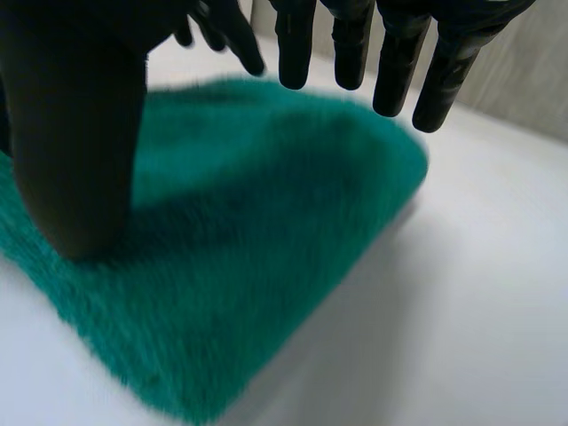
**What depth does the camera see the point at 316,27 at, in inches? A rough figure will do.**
Its depth is about 29 in.

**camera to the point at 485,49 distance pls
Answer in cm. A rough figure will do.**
Roughly 55 cm.

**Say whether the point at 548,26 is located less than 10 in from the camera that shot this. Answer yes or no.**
No.

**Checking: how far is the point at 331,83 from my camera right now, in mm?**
565 mm from the camera.

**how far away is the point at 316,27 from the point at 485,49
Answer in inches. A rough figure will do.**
Roughly 14 in in a straight line.

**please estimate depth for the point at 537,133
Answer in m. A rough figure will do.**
That's 0.53 m.

